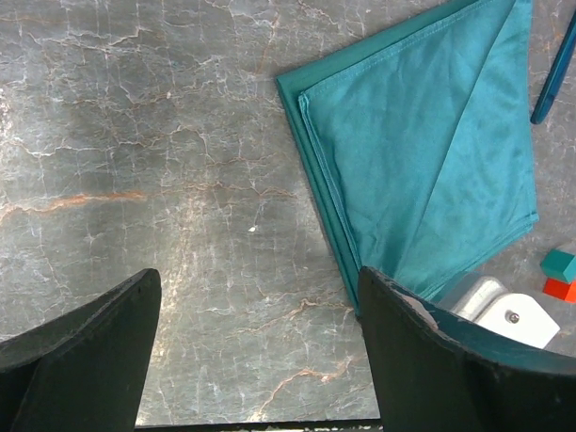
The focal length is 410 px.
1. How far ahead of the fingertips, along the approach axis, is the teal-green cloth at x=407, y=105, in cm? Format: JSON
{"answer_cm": 19.9}
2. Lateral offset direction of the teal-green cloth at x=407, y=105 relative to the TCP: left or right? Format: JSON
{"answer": "right"}
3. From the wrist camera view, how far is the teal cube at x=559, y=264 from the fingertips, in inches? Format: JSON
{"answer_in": 17.7}
